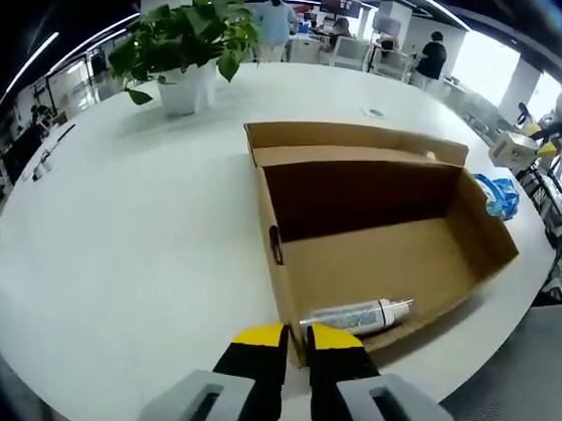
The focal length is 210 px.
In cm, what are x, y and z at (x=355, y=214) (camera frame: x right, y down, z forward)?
(8.9, 0.4, 24.4)

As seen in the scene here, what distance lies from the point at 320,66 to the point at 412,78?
299.6cm

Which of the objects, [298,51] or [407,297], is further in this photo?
[298,51]

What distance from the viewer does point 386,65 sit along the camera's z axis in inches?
90.62

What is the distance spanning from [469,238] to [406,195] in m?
0.127

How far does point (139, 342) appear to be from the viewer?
0.151 metres

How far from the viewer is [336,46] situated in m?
1.873

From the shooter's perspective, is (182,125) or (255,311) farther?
(182,125)

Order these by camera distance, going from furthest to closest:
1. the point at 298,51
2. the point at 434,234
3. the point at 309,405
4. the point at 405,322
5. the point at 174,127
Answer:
the point at 298,51
the point at 174,127
the point at 434,234
the point at 405,322
the point at 309,405

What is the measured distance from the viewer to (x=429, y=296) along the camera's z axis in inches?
7.42

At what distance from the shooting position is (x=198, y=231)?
23.9 cm

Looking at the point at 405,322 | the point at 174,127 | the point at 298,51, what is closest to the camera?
the point at 405,322

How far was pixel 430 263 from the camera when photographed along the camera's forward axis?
21.6 centimetres

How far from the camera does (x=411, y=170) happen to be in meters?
0.211

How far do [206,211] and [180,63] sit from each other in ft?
1.003

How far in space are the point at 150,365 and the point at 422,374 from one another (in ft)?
0.926

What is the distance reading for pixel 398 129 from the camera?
1.485 feet

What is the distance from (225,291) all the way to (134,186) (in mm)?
240

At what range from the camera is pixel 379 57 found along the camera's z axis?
225.6 cm

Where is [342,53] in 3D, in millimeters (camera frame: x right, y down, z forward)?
(674, -1899, 1947)

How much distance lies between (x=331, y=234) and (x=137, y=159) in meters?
0.371

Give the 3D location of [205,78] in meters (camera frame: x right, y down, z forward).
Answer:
(-0.173, -0.295, 0.386)

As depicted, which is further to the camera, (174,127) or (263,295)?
(174,127)
